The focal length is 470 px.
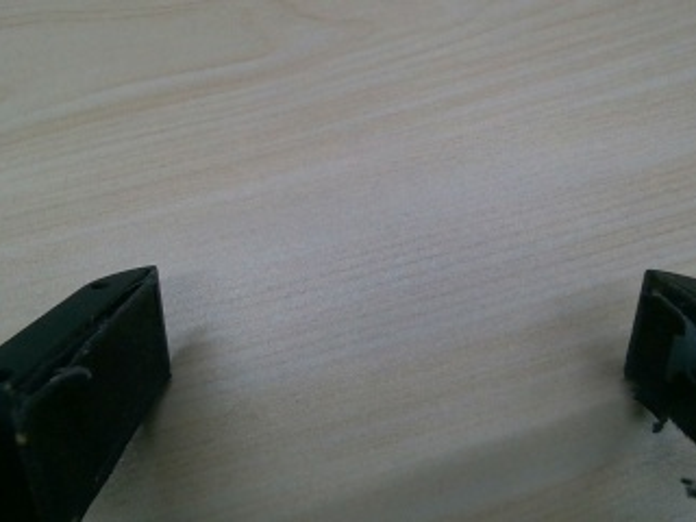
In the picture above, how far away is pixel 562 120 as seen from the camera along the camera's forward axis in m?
0.126

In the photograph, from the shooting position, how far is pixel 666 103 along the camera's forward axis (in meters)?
0.128

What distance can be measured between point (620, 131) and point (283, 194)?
91 mm

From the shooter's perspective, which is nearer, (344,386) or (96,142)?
(344,386)

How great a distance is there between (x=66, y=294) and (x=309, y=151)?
2.73 inches

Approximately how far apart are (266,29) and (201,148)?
0.154ft

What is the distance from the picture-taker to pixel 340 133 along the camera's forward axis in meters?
0.128

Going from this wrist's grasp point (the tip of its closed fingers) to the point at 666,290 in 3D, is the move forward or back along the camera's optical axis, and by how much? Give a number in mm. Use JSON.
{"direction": "back", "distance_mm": 35}

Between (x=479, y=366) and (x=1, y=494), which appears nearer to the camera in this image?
(x=1, y=494)

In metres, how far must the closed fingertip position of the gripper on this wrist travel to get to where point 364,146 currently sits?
0.041

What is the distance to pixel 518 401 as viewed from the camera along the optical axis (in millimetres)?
98

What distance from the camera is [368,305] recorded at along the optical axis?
10.8cm

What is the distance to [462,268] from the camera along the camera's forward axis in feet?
0.364

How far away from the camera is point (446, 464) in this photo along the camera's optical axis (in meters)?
0.092

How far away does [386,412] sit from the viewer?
9.7 cm

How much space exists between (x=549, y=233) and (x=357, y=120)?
0.058 m

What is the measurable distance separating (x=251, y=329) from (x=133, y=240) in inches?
1.52

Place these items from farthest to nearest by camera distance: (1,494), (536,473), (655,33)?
(655,33) → (536,473) → (1,494)

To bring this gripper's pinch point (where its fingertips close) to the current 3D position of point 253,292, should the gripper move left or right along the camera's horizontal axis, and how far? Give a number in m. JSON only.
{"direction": "left", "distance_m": 0.033}

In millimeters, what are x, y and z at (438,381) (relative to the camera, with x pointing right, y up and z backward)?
(19, -26, -100)

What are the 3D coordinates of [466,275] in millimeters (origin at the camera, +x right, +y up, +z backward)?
(28, -3, -110)

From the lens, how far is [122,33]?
0.146 metres

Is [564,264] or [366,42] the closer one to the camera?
[564,264]

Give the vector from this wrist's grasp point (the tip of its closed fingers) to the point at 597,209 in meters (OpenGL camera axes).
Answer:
(0.050, 0.020, -0.002)

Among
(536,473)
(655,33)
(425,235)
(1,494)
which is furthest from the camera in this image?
(655,33)

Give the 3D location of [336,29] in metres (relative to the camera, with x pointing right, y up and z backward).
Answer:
(-0.004, 0.071, -0.144)

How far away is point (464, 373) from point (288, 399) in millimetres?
38
